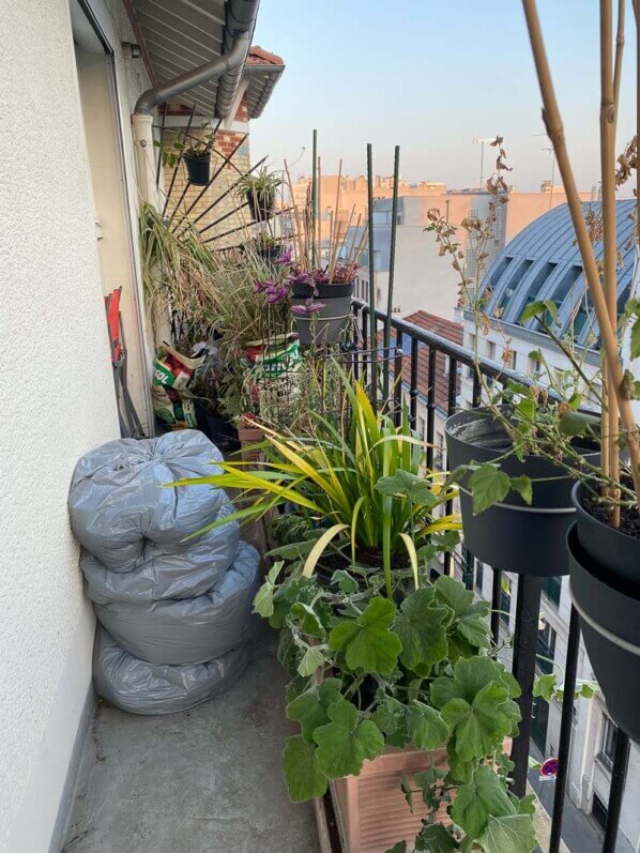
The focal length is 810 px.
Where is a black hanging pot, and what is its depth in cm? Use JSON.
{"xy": [513, 516], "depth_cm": 136.8}
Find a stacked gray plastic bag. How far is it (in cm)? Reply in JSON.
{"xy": [161, 573], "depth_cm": 198.6}
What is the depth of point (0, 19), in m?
1.614
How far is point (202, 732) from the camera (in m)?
2.030
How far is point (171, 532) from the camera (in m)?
1.947
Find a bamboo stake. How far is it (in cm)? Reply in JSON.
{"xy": [319, 214], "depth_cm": 318.4}
